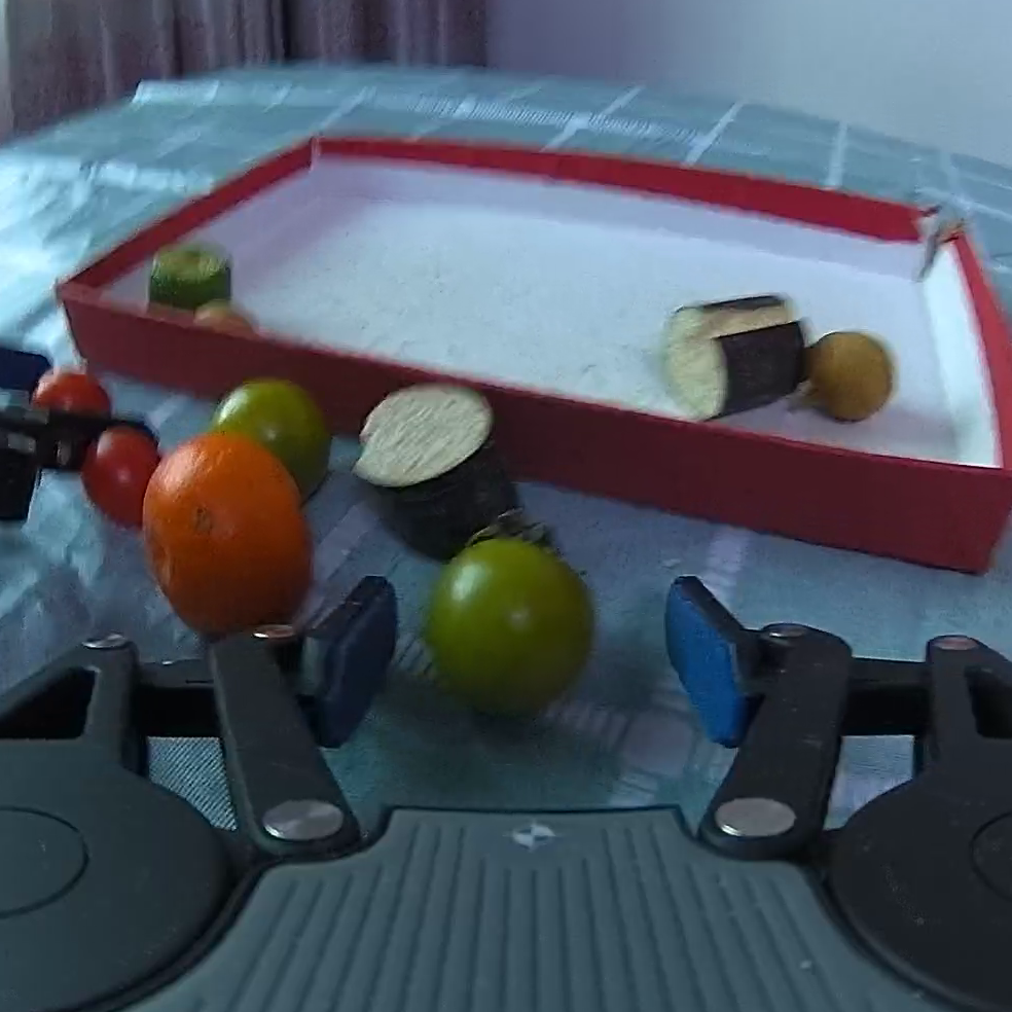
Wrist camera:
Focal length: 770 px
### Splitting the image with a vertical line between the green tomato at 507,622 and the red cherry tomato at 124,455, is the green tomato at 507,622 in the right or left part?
Right

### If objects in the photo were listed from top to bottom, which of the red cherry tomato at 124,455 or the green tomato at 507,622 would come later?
The green tomato

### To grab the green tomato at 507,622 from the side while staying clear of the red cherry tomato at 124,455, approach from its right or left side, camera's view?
Right

